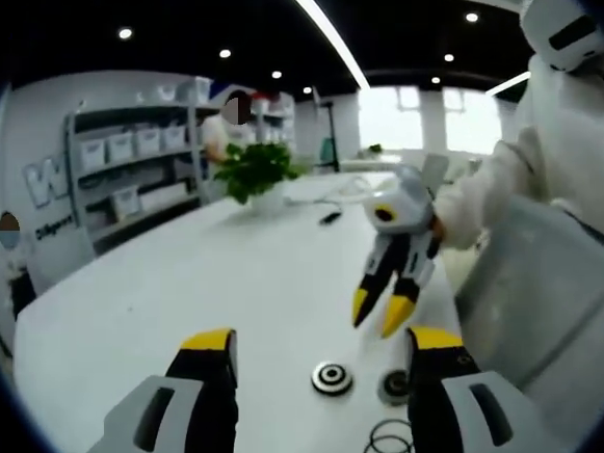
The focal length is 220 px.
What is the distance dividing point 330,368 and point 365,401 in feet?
0.183

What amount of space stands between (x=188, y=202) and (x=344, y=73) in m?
4.077

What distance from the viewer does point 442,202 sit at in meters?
0.271

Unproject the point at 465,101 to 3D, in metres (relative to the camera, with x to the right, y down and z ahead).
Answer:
(3.592, -2.846, 3.364)

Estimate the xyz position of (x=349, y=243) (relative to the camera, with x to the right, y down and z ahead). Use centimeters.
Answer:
(11.9, 4.3, 54.3)

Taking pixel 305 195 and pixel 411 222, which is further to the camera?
pixel 305 195

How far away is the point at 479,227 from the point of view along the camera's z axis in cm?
25.4

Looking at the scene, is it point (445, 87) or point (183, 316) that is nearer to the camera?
point (183, 316)

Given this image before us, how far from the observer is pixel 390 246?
269 millimetres

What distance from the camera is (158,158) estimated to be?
229.5 centimetres

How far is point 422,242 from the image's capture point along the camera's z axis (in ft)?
0.757

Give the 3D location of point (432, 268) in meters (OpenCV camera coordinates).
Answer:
(0.147, 0.048, 0.217)

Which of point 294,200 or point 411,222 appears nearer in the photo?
point 411,222

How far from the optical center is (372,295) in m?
0.252

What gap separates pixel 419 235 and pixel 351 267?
0.696 ft

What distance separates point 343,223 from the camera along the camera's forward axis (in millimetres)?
681

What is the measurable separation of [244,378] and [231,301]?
0.562 feet

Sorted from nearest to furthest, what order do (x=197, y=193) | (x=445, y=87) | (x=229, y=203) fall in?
(x=229, y=203)
(x=197, y=193)
(x=445, y=87)

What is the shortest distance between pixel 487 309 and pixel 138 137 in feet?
8.102

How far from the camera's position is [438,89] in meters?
3.592

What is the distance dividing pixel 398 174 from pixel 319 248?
335 mm

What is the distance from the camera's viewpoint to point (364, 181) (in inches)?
53.81

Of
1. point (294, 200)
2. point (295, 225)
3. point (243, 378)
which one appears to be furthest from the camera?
point (294, 200)
